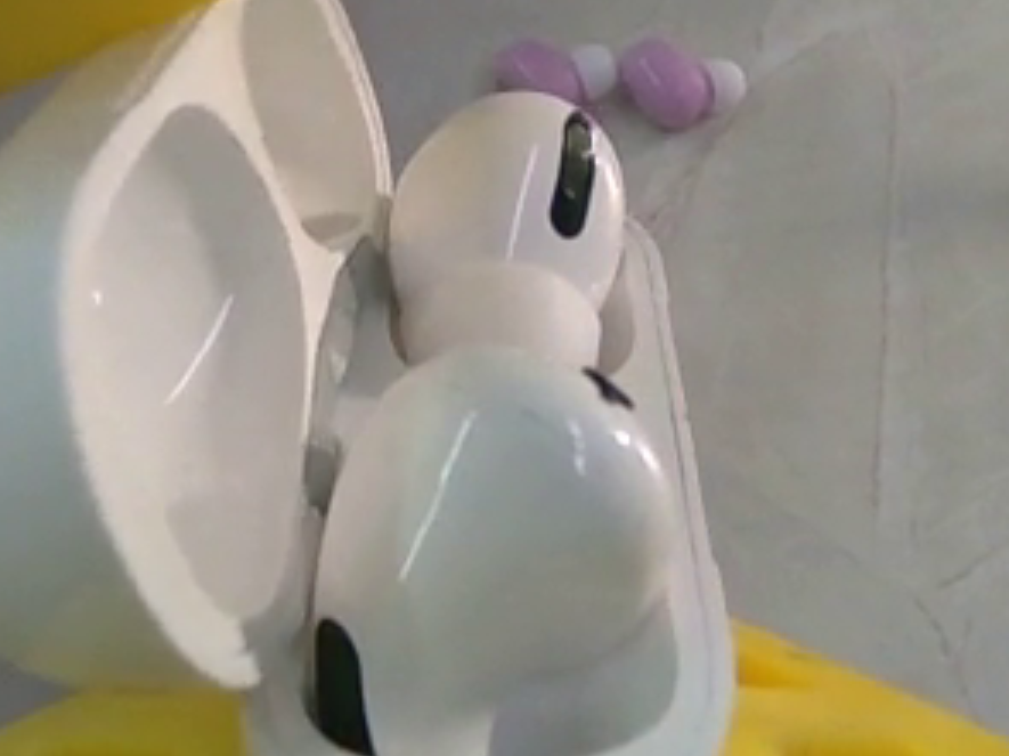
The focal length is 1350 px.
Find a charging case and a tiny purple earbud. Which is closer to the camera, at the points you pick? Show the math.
Charging case: at (131, 343), depth ≈ 5.8 cm
Tiny purple earbud: at (678, 87), depth ≈ 29.4 cm
Compare the depths: 5.8 < 29.4
Answer: charging case
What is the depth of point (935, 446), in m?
0.259
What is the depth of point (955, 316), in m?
0.273
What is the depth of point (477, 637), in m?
0.055
